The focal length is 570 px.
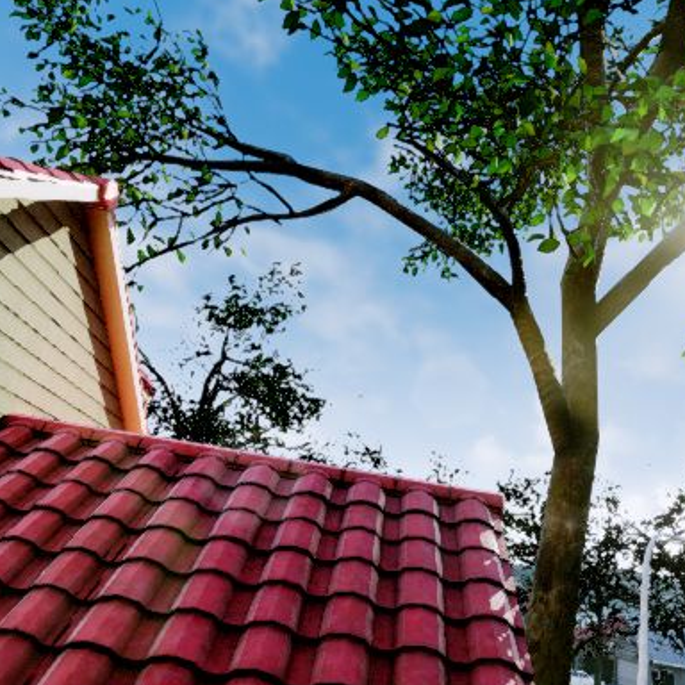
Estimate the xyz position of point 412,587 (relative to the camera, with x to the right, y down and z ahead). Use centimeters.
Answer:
(58, 200, 435)

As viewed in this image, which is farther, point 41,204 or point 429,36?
point 429,36

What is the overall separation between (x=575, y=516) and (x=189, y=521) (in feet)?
28.6

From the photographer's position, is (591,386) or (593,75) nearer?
(591,386)

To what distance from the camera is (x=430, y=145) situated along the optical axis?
9.81 metres

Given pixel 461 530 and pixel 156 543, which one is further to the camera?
pixel 461 530

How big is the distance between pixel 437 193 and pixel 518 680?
20.6 metres

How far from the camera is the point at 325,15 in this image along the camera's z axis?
304 inches

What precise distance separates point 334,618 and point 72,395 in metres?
5.00

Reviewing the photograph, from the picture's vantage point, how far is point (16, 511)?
15.9 ft

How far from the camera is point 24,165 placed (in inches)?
234

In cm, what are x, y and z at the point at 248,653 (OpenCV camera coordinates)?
(-63, 211, 360)

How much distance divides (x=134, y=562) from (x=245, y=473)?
1.58 meters

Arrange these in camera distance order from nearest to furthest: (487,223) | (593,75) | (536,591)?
1. (536,591)
2. (593,75)
3. (487,223)

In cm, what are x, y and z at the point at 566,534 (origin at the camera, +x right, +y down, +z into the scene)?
(449, 387, 1077)

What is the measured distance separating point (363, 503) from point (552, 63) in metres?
4.89

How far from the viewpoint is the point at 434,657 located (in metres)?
3.74

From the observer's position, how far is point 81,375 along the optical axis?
7604mm

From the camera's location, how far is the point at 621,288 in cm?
1236

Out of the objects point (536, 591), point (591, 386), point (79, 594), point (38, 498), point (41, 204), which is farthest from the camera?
point (591, 386)

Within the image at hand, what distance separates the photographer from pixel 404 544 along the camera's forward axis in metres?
4.91

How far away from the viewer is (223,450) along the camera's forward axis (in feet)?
19.6

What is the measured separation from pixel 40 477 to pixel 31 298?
211 centimetres
